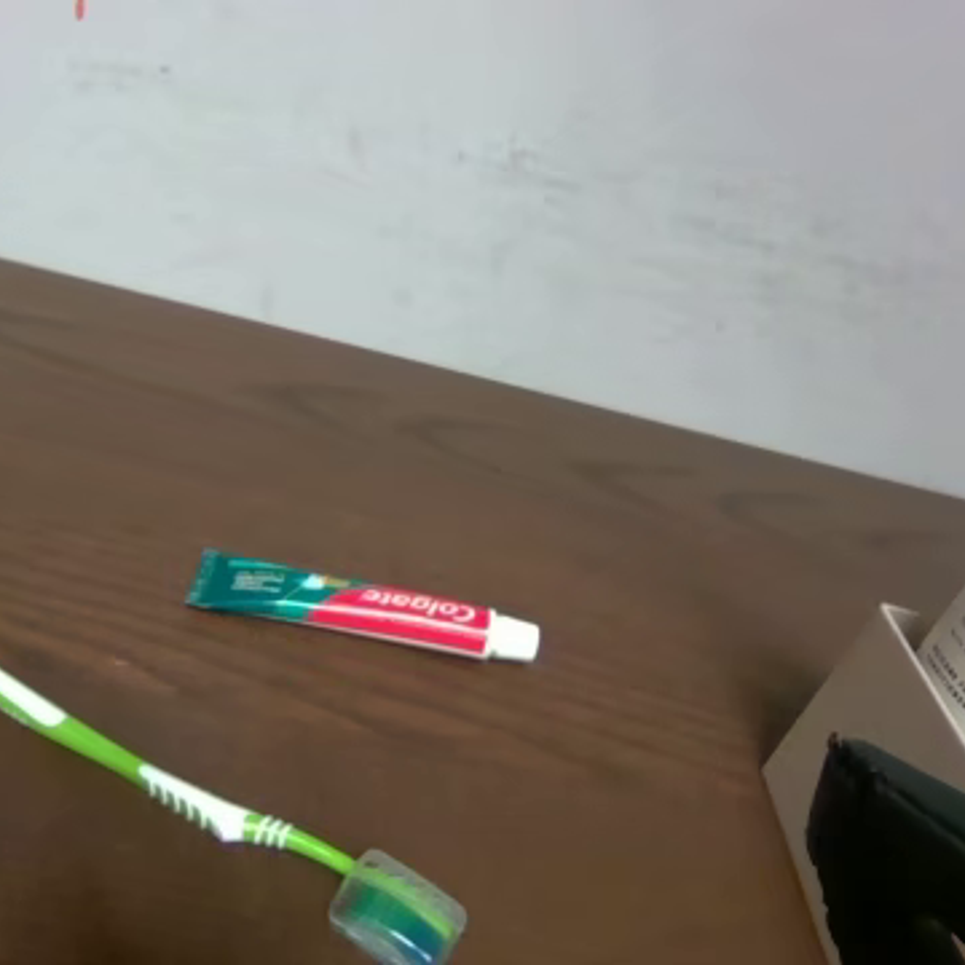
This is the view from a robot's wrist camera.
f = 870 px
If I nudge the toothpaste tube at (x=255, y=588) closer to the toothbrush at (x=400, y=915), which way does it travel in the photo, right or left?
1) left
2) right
2)

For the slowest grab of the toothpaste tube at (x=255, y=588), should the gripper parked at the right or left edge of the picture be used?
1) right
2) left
1)

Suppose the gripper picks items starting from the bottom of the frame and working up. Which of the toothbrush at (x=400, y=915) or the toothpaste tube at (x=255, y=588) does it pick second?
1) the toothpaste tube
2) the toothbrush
1)

